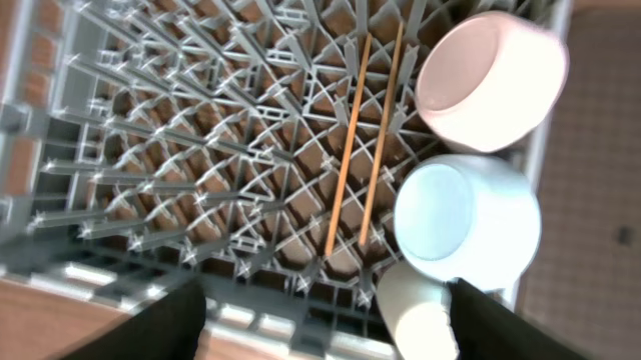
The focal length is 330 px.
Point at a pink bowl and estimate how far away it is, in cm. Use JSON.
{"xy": [491, 81], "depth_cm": 23.4}
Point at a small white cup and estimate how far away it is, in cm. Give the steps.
Pixel: (466, 206)
Edges: (453, 278), (482, 156)
Size in pixels = √((482 − 453)² + (278 − 156)²) = 125 px
True size ≈ 10.0 cm
Depth = focal length × true size / size in pixels = 330 × 10.0 / 125 = 26.4 cm
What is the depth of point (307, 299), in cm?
35.9
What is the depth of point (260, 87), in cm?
37.5
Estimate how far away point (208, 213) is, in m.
0.375
